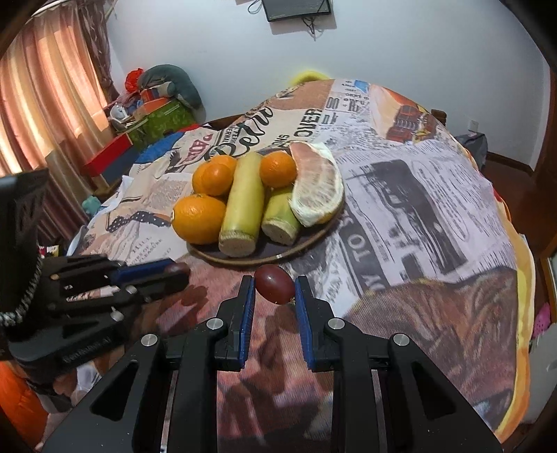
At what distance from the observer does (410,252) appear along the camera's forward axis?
0.166 meters

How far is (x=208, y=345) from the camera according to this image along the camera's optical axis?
0.216ft

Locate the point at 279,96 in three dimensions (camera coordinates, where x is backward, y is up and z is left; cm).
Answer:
(-57.3, 41.8, -2.1)

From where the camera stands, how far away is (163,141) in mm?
956

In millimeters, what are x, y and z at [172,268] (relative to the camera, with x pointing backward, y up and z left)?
(-155, -29, 78)

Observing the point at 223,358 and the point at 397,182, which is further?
the point at 397,182

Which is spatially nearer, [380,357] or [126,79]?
[380,357]

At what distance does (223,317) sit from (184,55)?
6.065 feet

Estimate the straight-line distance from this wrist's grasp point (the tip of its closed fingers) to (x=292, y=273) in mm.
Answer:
51

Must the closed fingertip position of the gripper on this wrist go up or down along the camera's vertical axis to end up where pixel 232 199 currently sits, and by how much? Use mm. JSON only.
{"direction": "up", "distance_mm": 66}

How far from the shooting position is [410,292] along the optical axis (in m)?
0.142

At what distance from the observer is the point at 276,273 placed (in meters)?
0.117

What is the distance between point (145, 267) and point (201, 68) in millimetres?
1703

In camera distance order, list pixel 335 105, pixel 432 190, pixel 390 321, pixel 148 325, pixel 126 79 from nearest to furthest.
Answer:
pixel 390 321 → pixel 148 325 → pixel 432 190 → pixel 335 105 → pixel 126 79

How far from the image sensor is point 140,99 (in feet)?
4.075

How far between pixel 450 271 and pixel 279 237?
0.173 meters

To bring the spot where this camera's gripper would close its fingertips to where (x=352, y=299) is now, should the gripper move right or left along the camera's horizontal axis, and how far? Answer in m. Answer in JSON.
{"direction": "right", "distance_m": 0.060}

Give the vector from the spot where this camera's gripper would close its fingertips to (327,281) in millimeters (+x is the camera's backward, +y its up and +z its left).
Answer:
(-39, -4, -43)

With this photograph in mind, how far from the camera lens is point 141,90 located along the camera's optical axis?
1244mm

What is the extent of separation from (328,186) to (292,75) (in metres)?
1.382

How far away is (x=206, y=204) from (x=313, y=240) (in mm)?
104

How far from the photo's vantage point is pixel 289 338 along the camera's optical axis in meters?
0.142

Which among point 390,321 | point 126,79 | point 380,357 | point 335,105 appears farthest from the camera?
point 126,79

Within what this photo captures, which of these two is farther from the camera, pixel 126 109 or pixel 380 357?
pixel 126 109

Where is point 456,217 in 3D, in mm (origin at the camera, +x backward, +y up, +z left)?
(-186, 17, -218)

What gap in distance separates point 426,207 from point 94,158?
4.063 ft

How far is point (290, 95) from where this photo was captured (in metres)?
0.525
